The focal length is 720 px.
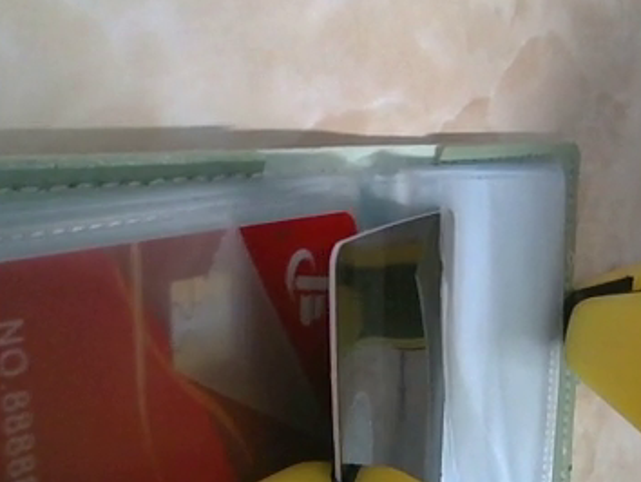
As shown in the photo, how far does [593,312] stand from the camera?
0.486 feet

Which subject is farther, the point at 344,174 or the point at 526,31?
the point at 526,31

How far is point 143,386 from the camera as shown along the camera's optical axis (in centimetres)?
8.5

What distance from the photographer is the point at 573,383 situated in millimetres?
178

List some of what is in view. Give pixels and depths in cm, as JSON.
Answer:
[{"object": "dark card", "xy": [386, 330], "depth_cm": 11.2}, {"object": "red card", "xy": [114, 403], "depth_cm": 8.3}]

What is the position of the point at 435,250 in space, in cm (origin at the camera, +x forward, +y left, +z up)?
(12.7, -2.1, -0.2)

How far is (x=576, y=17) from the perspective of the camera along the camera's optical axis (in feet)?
0.546

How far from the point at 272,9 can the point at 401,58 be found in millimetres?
30

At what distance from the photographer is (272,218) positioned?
9.8cm

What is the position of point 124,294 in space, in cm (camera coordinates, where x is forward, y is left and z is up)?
(8.2, 2.2, -0.6)

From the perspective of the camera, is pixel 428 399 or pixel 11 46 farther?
pixel 428 399

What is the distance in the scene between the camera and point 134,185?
8.5 cm

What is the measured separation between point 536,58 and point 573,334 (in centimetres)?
6.1

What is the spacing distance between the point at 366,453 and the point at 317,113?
53mm

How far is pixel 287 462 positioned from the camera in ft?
0.340

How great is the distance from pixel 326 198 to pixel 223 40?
0.027m

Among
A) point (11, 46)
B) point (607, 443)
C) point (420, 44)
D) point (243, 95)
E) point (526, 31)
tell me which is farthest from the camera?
point (607, 443)

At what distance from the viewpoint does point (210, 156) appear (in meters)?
0.092
